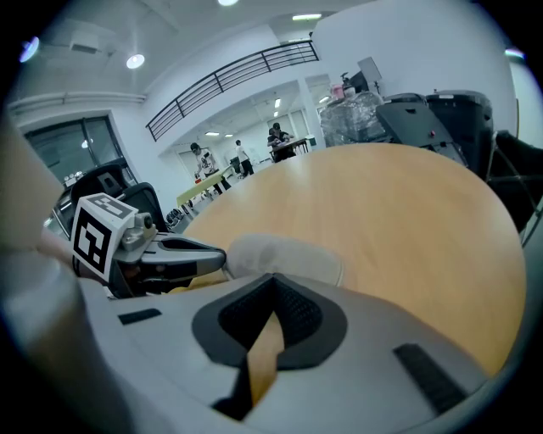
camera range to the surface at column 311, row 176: 41.1 centimetres
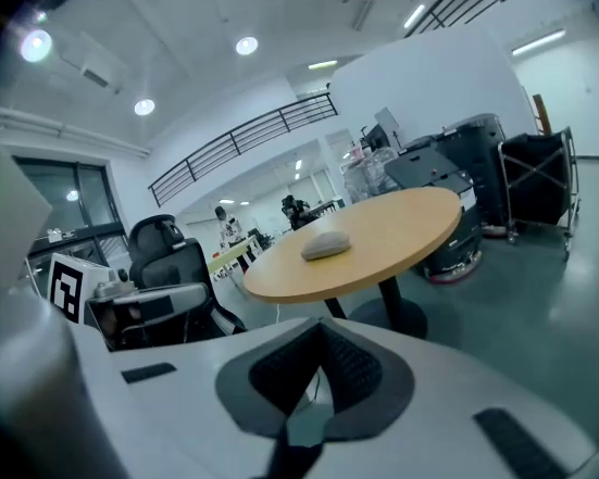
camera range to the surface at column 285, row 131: 410.0 centimetres
